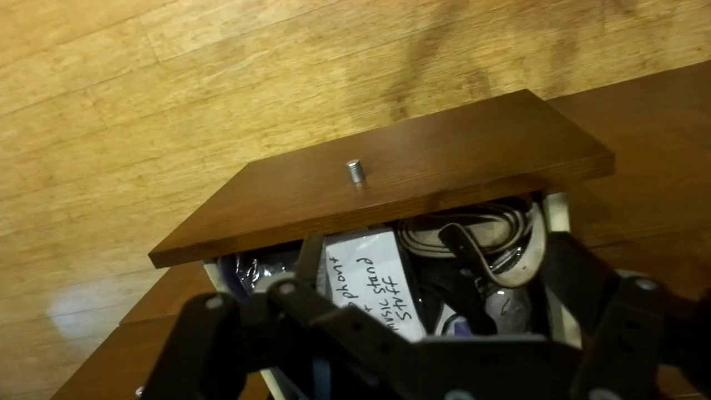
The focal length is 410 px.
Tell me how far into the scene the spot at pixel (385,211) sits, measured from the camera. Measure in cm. Approx. 28.4 cm.
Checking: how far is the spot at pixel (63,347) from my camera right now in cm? Approx. 186.6 cm.
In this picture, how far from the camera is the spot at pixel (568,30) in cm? Approx. 107.0 cm.
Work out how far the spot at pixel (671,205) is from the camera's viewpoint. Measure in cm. Approx. 53.9 cm.
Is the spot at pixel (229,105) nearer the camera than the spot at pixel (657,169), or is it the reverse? The spot at pixel (657,169).
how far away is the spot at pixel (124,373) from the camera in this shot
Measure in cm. Approx. 58.0 cm.
